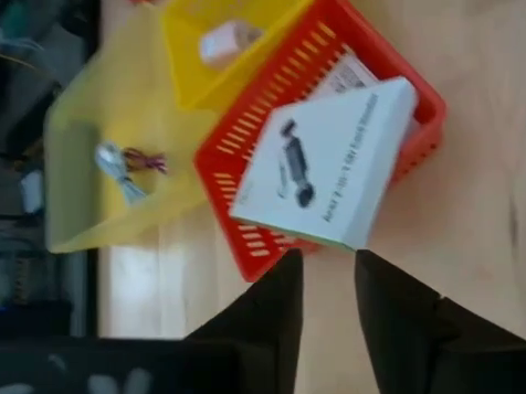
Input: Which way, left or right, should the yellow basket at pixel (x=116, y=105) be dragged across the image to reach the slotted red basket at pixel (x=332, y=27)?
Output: right
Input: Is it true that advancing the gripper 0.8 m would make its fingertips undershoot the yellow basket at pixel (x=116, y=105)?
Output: nope
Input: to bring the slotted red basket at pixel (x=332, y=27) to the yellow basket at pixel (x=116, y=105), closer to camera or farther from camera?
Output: farther
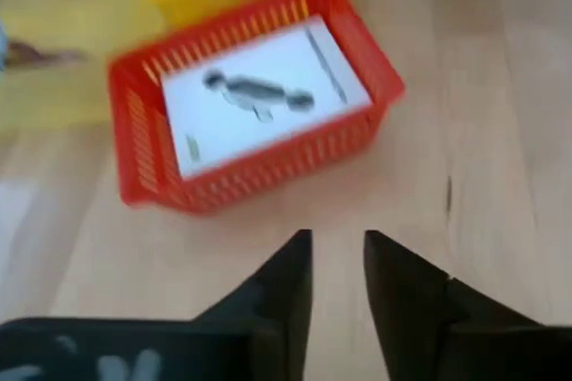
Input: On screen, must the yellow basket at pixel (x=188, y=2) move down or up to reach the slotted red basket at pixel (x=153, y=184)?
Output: down
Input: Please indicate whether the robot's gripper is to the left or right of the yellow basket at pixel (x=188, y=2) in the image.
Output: right
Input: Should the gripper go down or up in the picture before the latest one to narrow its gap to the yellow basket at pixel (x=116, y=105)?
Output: up
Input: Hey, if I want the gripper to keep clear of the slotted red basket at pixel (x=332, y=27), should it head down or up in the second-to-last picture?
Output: down
